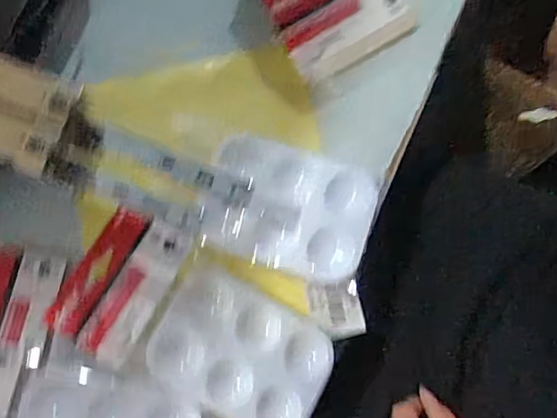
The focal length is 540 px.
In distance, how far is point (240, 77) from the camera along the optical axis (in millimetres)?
439

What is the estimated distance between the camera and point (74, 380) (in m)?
0.350

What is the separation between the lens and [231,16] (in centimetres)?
47.0

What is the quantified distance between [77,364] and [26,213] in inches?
4.76

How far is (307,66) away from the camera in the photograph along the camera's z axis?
0.436 meters

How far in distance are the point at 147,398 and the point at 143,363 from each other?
0.076 feet

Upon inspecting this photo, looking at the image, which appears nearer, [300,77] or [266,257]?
[266,257]

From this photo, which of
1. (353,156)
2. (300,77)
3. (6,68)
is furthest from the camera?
(353,156)

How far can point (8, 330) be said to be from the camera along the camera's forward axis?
1.214 ft

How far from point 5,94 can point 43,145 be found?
0.156 feet

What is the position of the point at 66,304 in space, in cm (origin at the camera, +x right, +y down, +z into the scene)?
(-14.7, 6.7, 36.5)

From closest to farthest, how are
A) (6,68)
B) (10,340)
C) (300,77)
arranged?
(6,68) → (10,340) → (300,77)

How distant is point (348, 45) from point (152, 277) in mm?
236

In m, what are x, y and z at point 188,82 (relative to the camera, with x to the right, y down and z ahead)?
(-0.074, -0.104, 0.448)

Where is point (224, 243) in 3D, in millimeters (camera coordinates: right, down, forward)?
(-39, 25, 386)

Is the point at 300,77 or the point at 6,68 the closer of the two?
the point at 6,68

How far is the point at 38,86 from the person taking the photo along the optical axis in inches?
12.57

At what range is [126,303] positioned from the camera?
369 millimetres

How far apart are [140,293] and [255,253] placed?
0.286ft

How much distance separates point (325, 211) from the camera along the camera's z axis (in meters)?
0.394

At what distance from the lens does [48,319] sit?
0.364 meters

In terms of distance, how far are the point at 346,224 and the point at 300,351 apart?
9.7 centimetres

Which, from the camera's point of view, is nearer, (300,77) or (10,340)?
(10,340)
